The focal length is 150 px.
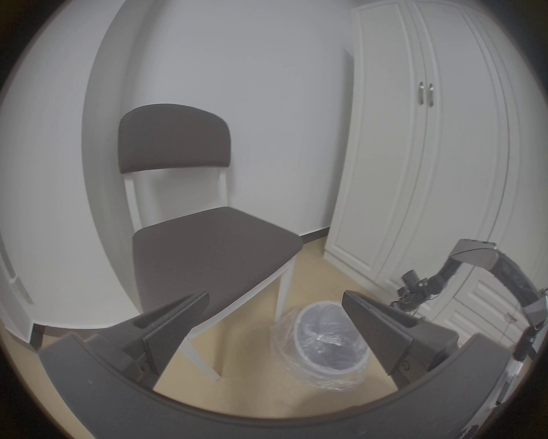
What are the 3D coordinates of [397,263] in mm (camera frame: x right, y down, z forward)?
(614, 217, 591)

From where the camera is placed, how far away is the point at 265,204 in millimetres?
849

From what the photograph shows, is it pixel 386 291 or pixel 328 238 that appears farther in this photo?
pixel 328 238

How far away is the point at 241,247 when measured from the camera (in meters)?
0.334

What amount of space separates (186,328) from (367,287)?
3.220 feet

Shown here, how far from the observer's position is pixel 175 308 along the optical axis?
0.062 meters

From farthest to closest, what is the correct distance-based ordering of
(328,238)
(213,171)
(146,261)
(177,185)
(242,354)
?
(328,238) > (213,171) > (177,185) > (242,354) > (146,261)

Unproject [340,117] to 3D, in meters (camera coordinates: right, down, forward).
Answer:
(0.487, -0.753, 0.891)

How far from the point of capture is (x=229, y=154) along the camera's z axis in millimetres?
531

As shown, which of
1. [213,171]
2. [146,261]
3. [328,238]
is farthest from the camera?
[328,238]

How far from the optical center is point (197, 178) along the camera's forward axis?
1.921ft

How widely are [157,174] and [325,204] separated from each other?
112.3 centimetres

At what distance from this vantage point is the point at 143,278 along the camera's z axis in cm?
20.7

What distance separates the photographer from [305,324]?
0.394m

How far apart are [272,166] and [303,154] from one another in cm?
23.3

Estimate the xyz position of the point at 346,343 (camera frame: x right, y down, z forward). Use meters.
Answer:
(0.224, 0.384, 0.347)

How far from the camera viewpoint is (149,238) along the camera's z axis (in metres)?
0.315

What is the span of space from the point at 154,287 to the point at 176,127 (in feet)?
1.434

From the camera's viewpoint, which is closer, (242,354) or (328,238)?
(242,354)

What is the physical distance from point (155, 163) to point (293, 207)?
0.803 metres

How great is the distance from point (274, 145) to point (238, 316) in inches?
33.36

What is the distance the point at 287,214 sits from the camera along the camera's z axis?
38.36 inches
